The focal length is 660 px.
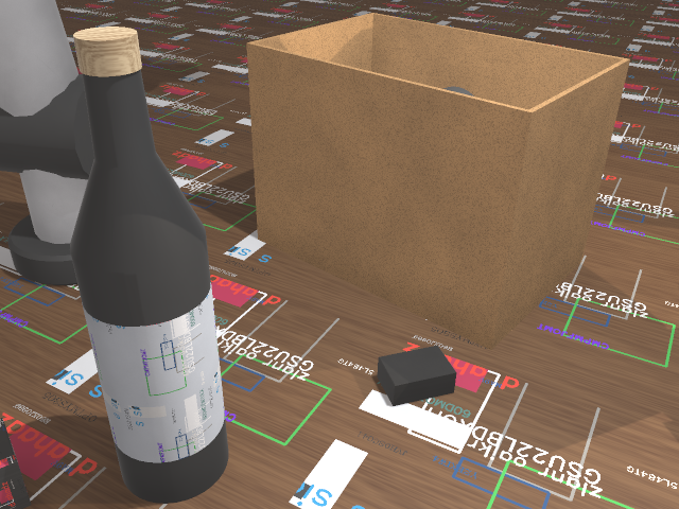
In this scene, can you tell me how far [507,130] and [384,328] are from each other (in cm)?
21.9

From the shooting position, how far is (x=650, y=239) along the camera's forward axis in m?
0.768

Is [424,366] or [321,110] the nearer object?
[424,366]

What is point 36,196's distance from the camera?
648 mm

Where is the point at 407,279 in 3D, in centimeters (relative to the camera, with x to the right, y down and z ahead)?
(6.5, 2.4, 62.4)

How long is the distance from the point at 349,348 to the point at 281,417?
10.1 centimetres

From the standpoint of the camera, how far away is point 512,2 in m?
2.006

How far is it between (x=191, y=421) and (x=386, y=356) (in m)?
0.185

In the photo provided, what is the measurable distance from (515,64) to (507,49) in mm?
17

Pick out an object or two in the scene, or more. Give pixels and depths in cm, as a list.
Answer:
- bottle [145, 287]: 35.8 cm
- block [416, 375]: 52.6 cm

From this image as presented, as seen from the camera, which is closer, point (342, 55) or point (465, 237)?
point (465, 237)

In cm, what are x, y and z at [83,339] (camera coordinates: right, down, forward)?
(-23.1, 7.7, 59.6)

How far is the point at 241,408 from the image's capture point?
52.4 centimetres

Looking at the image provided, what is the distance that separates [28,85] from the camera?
577mm

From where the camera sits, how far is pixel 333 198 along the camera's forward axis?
0.647 m

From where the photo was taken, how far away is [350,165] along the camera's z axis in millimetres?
615

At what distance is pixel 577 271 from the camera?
0.705 metres

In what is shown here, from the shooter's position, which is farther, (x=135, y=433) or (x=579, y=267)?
(x=579, y=267)
